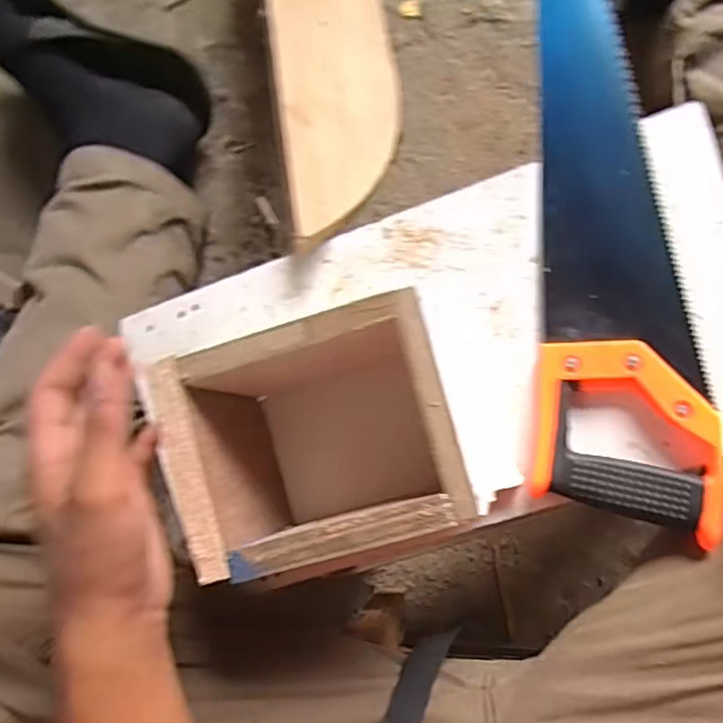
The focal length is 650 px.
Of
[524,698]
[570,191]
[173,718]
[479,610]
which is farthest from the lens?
[479,610]

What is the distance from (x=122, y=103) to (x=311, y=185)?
1.004 ft

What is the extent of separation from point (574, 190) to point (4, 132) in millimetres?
664

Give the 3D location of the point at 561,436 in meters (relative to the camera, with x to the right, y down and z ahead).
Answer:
(0.133, 0.051, 0.410)

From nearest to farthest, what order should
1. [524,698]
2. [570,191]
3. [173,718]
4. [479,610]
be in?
[173,718], [524,698], [570,191], [479,610]

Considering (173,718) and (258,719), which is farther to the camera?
(258,719)

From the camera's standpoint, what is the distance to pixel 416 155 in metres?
0.734

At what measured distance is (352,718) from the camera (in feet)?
1.339

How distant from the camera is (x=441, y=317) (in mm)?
453

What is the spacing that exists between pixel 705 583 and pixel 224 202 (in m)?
0.608

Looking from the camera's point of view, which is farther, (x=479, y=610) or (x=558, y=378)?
(x=479, y=610)

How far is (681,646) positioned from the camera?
13.49 inches

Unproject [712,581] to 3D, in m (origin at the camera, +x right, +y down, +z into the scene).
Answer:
(0.213, 0.133, 0.353)

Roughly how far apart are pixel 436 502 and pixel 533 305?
0.174 m

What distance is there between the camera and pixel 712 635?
0.337 metres

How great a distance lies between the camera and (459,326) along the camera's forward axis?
45.0cm

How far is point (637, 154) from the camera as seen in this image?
0.433m

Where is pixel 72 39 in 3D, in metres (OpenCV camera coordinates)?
(-0.254, -0.284, 0.698)

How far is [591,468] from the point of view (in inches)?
15.62

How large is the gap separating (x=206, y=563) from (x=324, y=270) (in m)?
0.223

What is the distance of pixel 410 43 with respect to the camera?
747mm

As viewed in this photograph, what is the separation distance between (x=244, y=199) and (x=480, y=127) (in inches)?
10.45

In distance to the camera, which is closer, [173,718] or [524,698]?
[173,718]
